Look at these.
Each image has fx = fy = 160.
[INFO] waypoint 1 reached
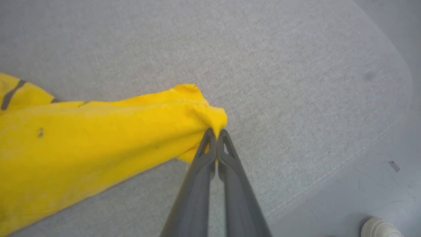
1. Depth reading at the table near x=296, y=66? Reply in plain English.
The camera's distance to the table near x=296, y=66 comes out to 16.8 centimetres.
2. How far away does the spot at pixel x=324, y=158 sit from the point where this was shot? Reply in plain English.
The camera sees the spot at pixel x=324, y=158 at a depth of 15.1 centimetres.
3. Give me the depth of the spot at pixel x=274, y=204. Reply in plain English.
The camera depth at the spot at pixel x=274, y=204 is 14.4 centimetres.
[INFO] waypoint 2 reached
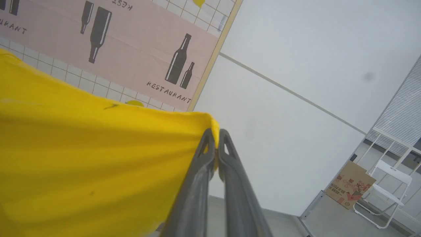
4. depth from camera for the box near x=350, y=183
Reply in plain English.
Relative to the camera, the box near x=350, y=183 sits at a depth of 186.9 centimetres.
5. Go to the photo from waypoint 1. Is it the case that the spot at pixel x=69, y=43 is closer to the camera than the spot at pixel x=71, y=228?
nope
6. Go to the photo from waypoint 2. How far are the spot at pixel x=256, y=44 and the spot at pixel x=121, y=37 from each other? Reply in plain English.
The straight-line distance between the spot at pixel x=256, y=44 and the spot at pixel x=121, y=37 is 58.2 centimetres.
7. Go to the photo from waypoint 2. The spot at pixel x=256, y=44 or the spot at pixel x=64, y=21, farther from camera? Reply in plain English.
Of the spot at pixel x=256, y=44 and the spot at pixel x=64, y=21, the more remote from the camera is the spot at pixel x=256, y=44.
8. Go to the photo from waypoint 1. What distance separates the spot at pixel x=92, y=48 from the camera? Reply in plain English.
The spot at pixel x=92, y=48 sits 15.6 centimetres from the camera.
